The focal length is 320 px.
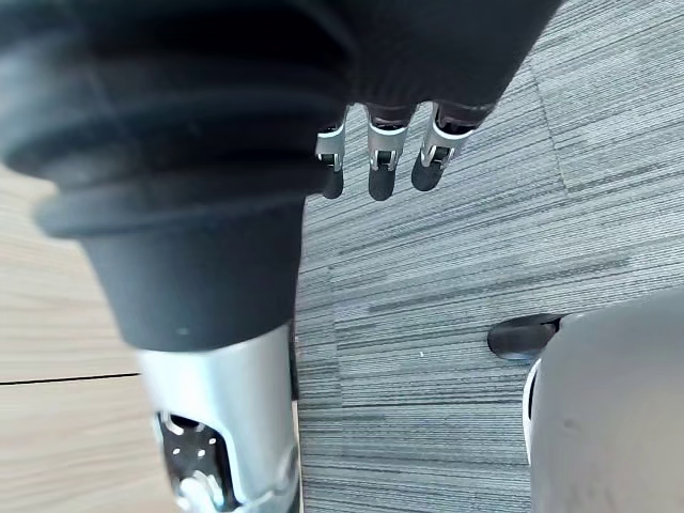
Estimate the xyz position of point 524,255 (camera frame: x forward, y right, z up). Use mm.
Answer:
(570, 339, 23)

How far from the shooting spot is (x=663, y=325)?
152mm

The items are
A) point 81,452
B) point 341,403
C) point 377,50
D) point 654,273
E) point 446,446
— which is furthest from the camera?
point 341,403

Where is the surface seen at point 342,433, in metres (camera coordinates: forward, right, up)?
(0.693, 0.022, -0.353)

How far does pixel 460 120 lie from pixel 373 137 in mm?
38

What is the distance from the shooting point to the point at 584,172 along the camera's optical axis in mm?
542

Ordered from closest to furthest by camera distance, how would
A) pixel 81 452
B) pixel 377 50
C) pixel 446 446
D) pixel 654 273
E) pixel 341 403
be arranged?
pixel 377 50 < pixel 81 452 < pixel 654 273 < pixel 446 446 < pixel 341 403

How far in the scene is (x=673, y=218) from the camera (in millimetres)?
473

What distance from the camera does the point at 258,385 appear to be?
64mm

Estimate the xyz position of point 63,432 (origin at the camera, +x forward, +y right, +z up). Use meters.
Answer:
(0.388, -0.328, -0.199)

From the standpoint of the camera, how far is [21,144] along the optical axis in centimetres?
4.9

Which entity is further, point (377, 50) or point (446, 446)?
point (446, 446)

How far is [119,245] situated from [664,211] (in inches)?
27.36

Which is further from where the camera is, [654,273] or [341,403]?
[341,403]

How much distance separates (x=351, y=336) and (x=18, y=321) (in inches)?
21.61

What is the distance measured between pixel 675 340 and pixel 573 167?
525mm

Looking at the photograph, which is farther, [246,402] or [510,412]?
[510,412]

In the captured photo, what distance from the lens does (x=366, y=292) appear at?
0.727 meters

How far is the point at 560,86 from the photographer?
0.585m

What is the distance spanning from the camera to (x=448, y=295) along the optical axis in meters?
0.629

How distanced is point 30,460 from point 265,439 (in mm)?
469

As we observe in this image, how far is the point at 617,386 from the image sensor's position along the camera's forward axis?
0.151 meters

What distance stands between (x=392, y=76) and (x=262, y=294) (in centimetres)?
5.4
